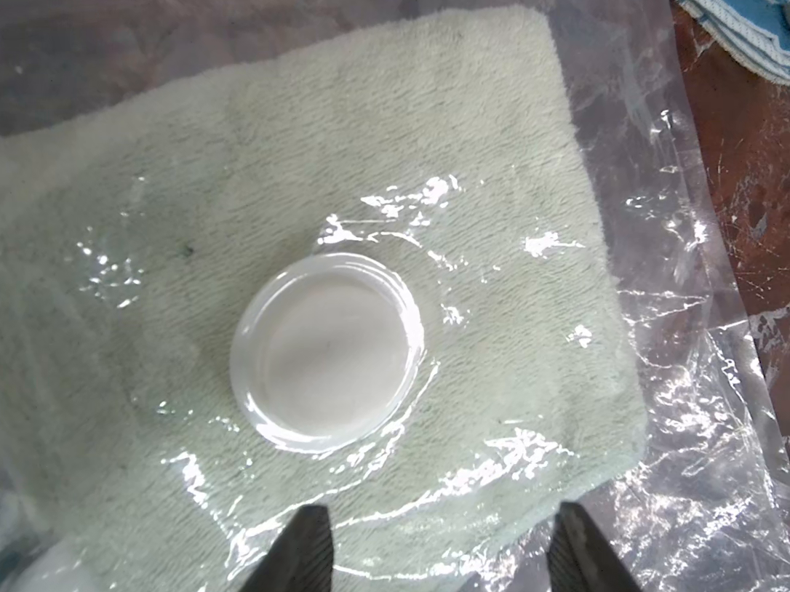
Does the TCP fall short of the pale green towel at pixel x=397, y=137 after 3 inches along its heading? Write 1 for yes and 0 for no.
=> 1
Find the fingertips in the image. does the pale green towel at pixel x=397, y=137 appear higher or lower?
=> higher
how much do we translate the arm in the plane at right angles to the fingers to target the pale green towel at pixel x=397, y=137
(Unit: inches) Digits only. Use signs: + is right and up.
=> [-0.6, 1.8]
